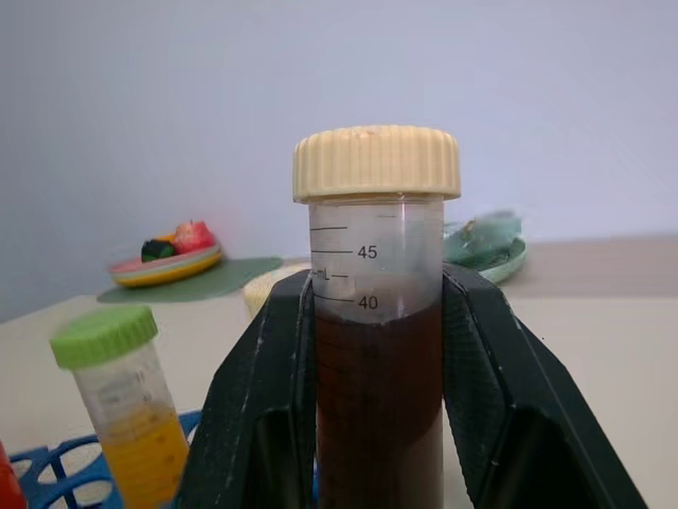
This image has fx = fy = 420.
> what is distance of the dark brown tube near x=379, y=351 to the camera
Tell me briefly.
The dark brown tube near x=379, y=351 has a depth from the camera of 78 mm.
> How far does the camera sit from the point at x=99, y=385? Tell me briefly.
In camera coordinates, the point at x=99, y=385 has a depth of 146 mm.
> I'd like the distance from the camera to the point at x=168, y=273. Tell me briefly.
Looking through the camera, the point at x=168, y=273 is about 734 mm away.
